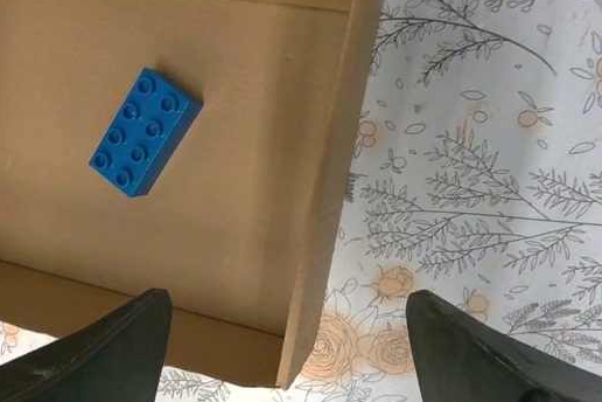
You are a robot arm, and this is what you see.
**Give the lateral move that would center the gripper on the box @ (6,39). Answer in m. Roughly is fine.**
Left by 0.17m.

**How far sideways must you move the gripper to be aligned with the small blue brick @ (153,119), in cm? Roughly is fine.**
Left by 7cm.

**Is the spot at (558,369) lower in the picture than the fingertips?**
Yes.

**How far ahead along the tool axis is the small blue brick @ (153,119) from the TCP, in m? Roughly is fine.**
~0.14m.

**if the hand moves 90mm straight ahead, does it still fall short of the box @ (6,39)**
Yes.

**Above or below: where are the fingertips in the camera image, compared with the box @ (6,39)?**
Below.

